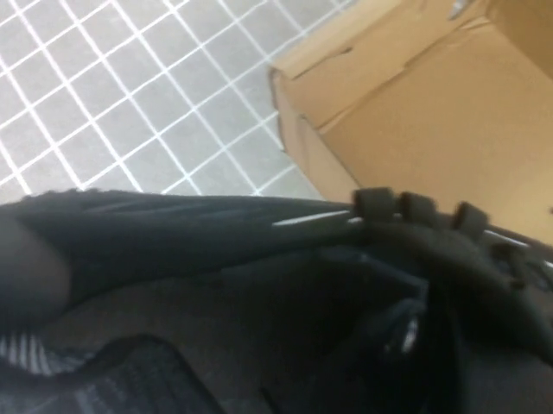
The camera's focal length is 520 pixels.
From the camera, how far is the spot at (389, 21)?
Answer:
35.3 centimeters
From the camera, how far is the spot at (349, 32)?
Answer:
33.0 centimeters
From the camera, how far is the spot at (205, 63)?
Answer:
46.9 centimeters
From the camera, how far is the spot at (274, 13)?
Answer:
47.6 centimeters
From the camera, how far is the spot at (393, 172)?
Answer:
41.8 centimeters
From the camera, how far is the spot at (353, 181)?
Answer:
29.3 centimeters
